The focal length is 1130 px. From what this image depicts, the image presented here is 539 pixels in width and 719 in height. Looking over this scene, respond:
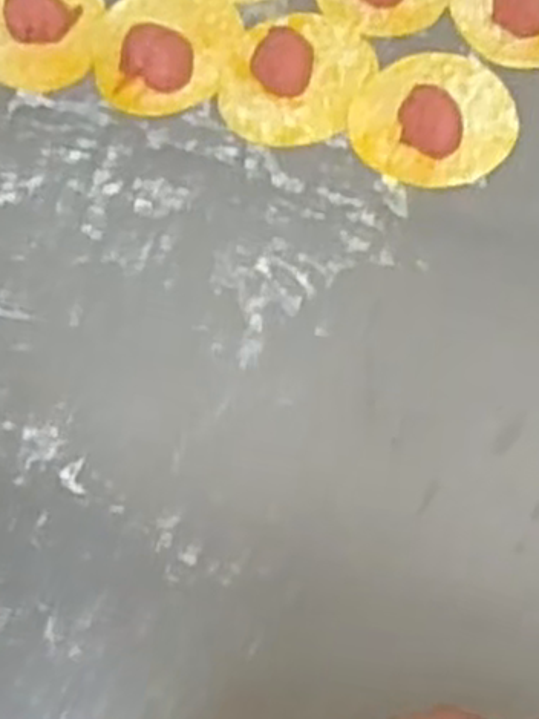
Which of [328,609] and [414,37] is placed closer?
[328,609]

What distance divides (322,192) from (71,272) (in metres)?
0.139

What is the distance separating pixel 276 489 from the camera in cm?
54.8

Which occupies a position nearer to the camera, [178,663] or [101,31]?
[178,663]

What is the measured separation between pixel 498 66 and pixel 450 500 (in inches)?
9.84

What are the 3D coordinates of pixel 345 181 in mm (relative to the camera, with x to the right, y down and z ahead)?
(41, -94, 615)

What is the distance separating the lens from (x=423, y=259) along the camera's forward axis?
591mm

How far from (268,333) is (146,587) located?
0.142m

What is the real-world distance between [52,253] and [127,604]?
0.633 ft

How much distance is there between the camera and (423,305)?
579 mm

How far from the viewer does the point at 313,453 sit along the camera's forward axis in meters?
0.552

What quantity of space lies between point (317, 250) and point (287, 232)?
0.064 ft

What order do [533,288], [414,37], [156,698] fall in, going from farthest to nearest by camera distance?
[414,37], [533,288], [156,698]

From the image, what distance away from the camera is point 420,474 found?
1.781ft

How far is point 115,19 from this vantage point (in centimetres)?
66.2

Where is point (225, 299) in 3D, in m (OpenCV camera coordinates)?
(-0.022, -0.030, 0.590)

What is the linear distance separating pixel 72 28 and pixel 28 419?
0.230m

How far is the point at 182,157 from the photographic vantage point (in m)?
0.628

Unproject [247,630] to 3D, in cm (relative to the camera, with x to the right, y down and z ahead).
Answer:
(-1.1, 12.7, 52.3)

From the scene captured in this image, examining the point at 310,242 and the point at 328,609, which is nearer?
the point at 328,609

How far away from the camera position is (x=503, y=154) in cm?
61.4

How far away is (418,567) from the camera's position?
0.527 meters

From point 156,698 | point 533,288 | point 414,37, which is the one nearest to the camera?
point 156,698
